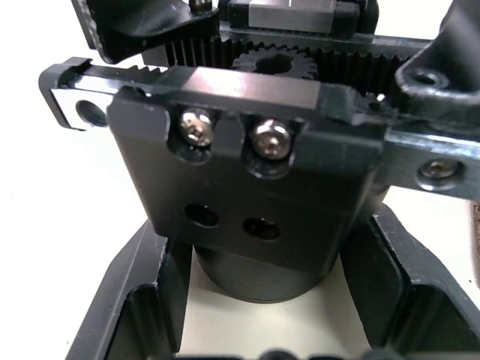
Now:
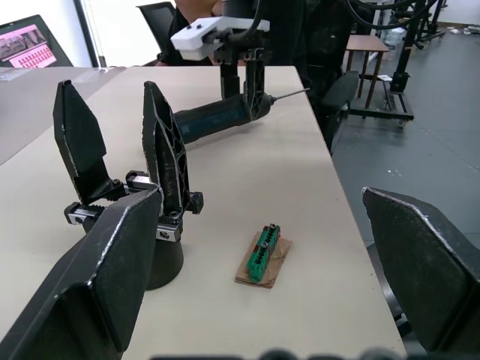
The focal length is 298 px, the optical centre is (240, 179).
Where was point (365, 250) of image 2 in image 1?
out of view
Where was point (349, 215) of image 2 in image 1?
out of view
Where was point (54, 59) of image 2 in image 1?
out of view
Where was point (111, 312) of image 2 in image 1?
on the gripper
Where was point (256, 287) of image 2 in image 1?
out of view
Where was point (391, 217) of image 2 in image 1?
on the gripper
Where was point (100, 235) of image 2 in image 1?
on the gripper
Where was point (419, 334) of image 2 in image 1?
on the gripper
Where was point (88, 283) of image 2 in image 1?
on the gripper
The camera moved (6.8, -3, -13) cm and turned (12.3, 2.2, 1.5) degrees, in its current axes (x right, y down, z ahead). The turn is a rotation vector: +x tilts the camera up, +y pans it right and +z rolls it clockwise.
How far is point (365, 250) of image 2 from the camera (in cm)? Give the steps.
In image 1: out of view, so can't triangulate
Estimated depth: about 23.4 cm
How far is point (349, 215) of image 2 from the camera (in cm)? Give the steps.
In image 1: out of view, so can't triangulate
Estimated depth: about 26.8 cm
